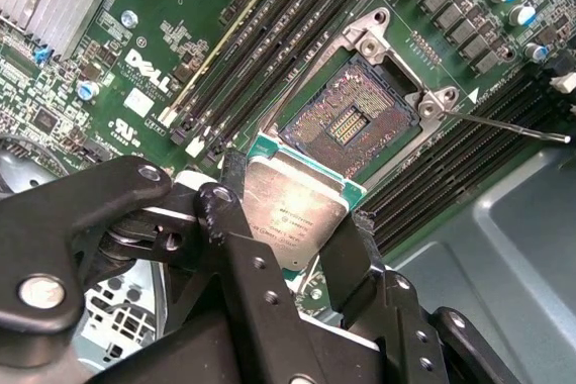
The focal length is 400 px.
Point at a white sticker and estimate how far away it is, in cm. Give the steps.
Position in the image: (136, 101)
Endpoints: (128, 95), (150, 110)
Size in the image = √((150 − 128)² + (110 − 95)²) = 27 px
Actual size ≈ 1.4 cm
Distance from the camera = focal length × actual size / size in the image = 400 × 1.4 / 27 = 20.7 cm
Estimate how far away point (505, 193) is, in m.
0.23
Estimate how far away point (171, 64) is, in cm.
21.1
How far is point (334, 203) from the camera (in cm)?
14.4
